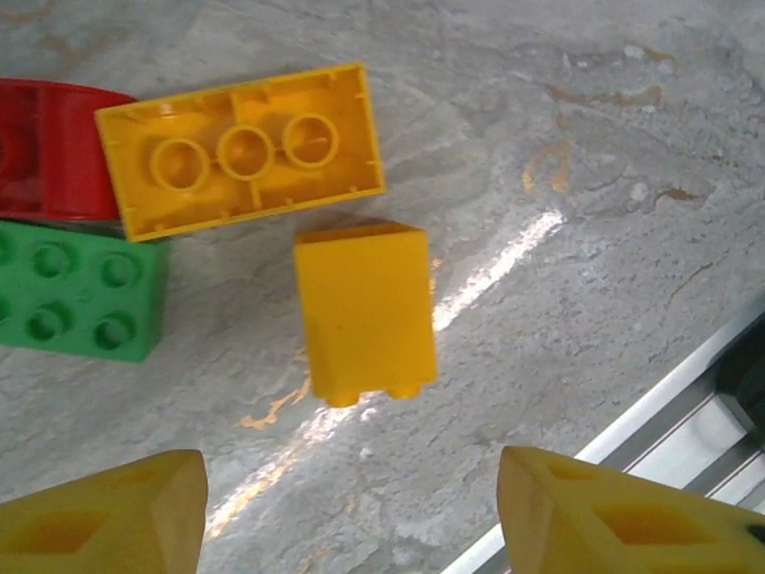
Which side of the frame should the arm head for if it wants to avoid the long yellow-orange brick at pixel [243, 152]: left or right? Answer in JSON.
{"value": "right"}
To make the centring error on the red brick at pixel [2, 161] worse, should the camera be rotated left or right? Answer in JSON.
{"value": "right"}
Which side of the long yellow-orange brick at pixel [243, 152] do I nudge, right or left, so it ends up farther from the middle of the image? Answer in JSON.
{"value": "right"}
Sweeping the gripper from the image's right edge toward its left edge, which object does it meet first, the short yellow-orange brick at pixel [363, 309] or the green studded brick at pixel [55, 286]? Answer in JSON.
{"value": "the short yellow-orange brick"}
